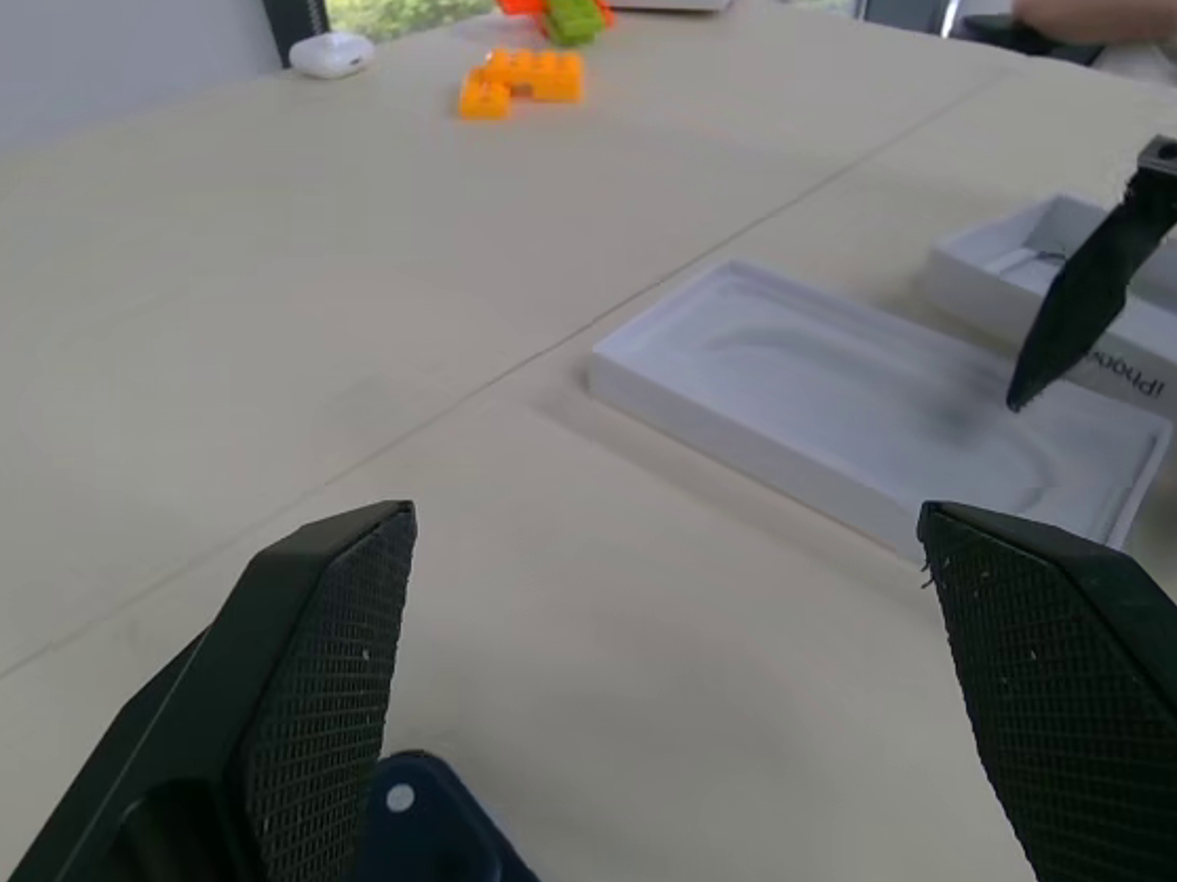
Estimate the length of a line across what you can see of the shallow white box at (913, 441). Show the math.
True size: about 18.2 cm
Endpoints: (619, 329), (1129, 524)
Apparent size = sqrt((1129 - 619)^2 + (524 - 329)^2) = 546 px
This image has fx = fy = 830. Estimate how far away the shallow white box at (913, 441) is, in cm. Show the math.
Distance = focal length * true size / apparent size = 830 * 18.2 / 546 = 27.7 cm
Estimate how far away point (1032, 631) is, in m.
0.078
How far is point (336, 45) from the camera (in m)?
0.558
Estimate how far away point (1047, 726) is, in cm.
7.5
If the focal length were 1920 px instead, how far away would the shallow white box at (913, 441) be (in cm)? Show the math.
Distance = focal length * true size / apparent size = 1920 * 18.2 / 546 = 64.0 cm
